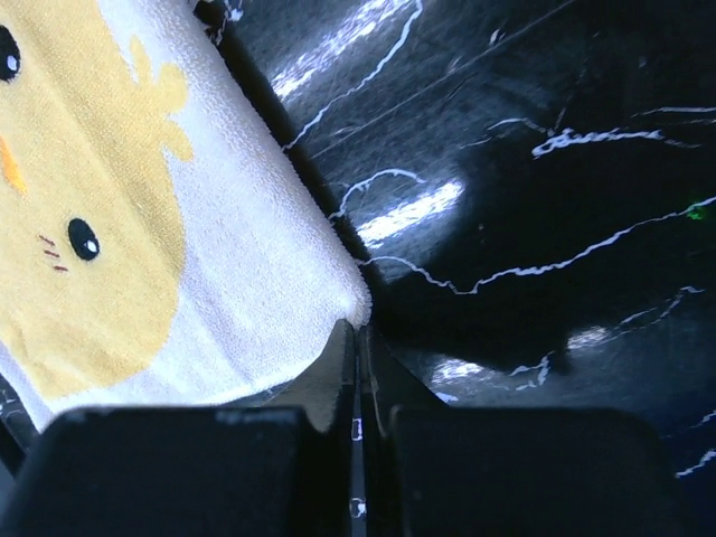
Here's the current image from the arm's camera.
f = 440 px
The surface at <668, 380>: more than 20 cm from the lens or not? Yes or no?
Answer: no
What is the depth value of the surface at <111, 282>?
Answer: Approximately 19.1 cm.
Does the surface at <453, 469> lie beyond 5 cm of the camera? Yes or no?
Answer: no
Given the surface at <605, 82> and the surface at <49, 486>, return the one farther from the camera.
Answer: the surface at <605, 82>
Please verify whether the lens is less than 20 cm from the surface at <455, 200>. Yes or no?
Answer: yes
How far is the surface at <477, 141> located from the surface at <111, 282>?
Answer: That's roughly 16.4 cm.
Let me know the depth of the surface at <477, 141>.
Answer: 11.7 cm from the camera.
